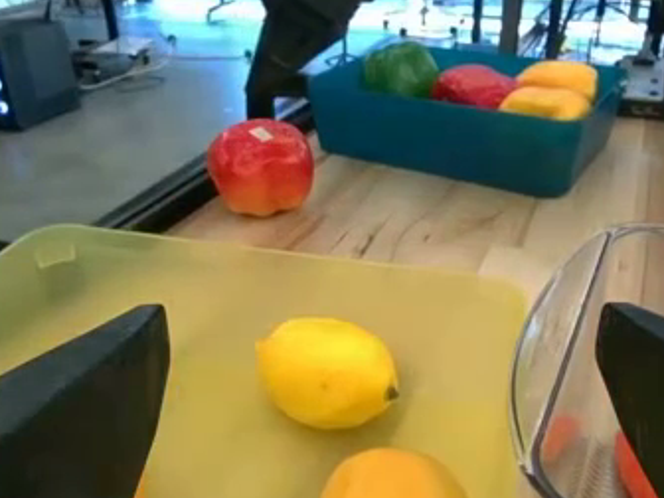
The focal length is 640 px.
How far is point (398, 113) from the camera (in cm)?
54.3
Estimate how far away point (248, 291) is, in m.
0.325
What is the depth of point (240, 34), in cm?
510.3
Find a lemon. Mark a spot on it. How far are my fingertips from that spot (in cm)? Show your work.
Where the fingertips would meet: at (383, 337), depth ≈ 11.0 cm
Lemon: at (325, 360), depth ≈ 27.5 cm
Ahead = object depth - fingertip depth = 27.5 - 11.0 = 16.5 cm
Right of the fingertips ≈ -1.0 cm
Down from the fingertips ≈ 3.9 cm
Straight-line distance = sqrt(ahead^2 + right^2 + down^2) = sqrt(16.5^2 + (-1.0)^2 + 3.9^2) = 17.0 cm
